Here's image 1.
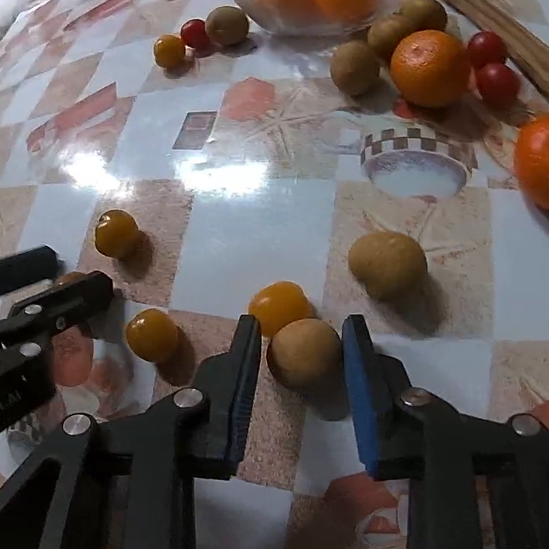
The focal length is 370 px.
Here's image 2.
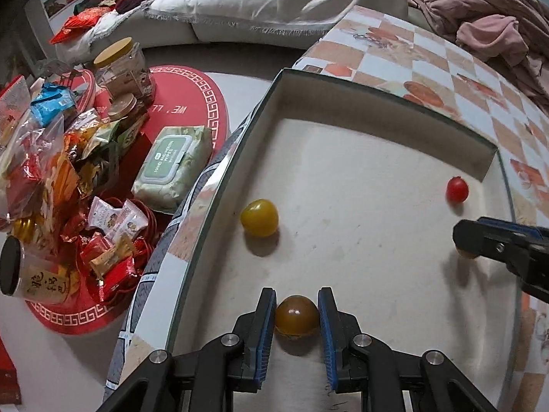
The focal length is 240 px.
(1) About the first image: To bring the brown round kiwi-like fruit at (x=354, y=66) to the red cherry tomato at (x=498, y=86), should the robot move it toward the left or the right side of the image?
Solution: right
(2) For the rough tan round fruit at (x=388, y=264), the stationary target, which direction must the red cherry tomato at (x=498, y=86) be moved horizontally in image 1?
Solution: left
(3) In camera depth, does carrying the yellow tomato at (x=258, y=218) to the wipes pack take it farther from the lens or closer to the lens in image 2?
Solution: farther
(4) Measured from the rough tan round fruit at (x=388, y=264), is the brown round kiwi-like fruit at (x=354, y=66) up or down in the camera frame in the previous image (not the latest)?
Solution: up
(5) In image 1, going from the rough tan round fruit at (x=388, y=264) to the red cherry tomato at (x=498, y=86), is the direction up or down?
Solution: up
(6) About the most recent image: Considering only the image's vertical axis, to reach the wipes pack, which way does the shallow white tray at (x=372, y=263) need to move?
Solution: up
